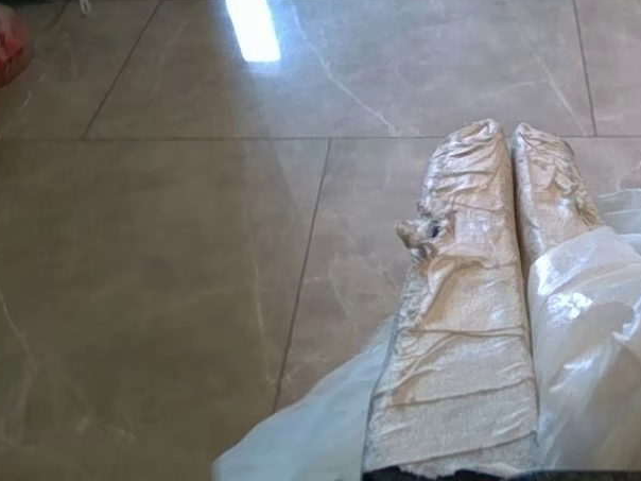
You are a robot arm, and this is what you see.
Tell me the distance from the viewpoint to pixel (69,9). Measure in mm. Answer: 1470mm
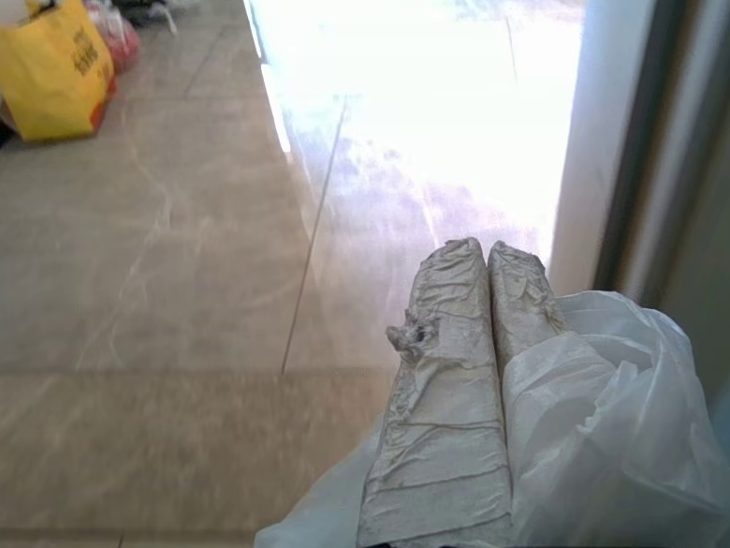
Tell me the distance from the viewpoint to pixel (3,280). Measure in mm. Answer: 1162mm
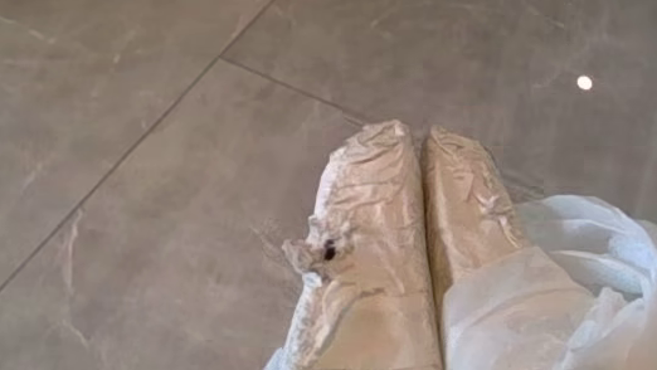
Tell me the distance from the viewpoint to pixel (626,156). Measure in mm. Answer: 935mm
